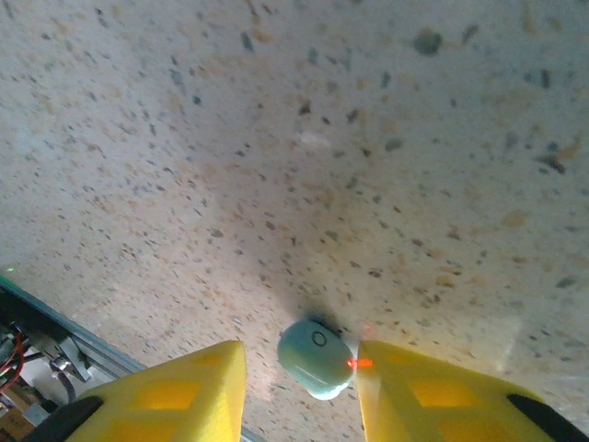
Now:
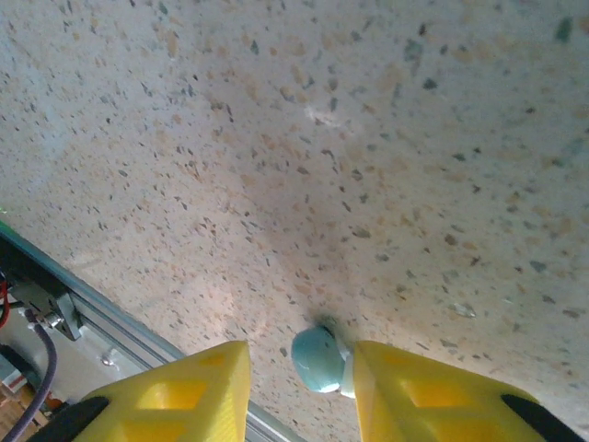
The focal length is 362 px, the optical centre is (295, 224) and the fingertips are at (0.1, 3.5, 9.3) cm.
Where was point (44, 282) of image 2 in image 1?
[47, 329]
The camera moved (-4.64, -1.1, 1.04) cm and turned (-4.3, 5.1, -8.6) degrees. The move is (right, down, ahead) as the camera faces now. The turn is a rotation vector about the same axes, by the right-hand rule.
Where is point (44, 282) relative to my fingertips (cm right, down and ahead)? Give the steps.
In image 1: (47, 329)
Lens distortion: small
Without the rotation = (47, 329) rotated by (4.3, -5.1, 8.6) degrees = (-11, 264)
Parallax in x = -11 − 44 = -55 px
Pixels from centre = -11 − 295 = -306 px
Depth = (focal length × move right − pixels from centre × move ahead) / parallax = (362 × (-4.64) − (-306) × 1.04) / (-55) = (-1679.68 − (-318.24)) / (-55) = -1361.44 / (-55) = 24.8 cm
Right of the camera ≈ -17.5 cm
Down from the camera ≈ 4.0 cm
From the fingertips = (right, down, depth) − fingertips = (-17.5, 4.0, 24.8) − (0.1, 3.5, 9.3) = (-17.6, 0.5, 15.5) cm
Between the fingers? no
